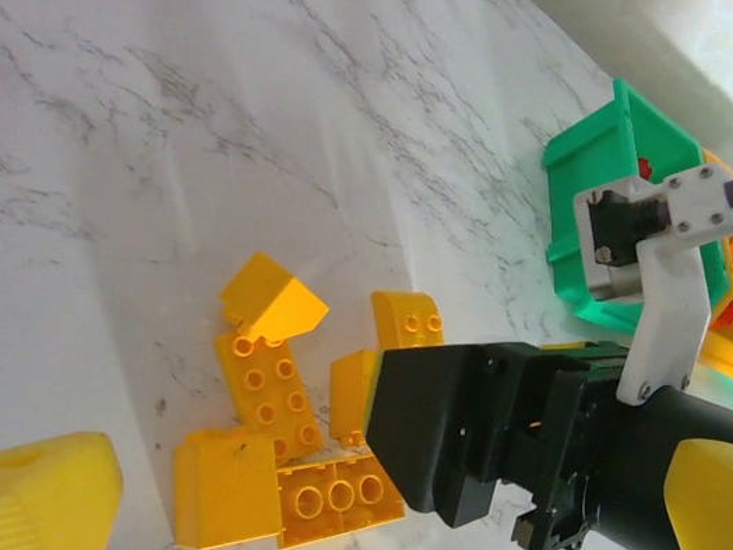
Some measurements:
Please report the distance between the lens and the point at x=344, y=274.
30.7 centimeters
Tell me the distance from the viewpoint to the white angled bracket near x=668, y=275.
16.8 centimeters
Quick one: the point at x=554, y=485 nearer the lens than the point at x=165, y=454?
yes
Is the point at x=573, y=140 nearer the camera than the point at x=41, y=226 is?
no
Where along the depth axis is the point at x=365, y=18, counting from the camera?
39.0 centimeters
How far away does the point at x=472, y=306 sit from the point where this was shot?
35.6 centimeters
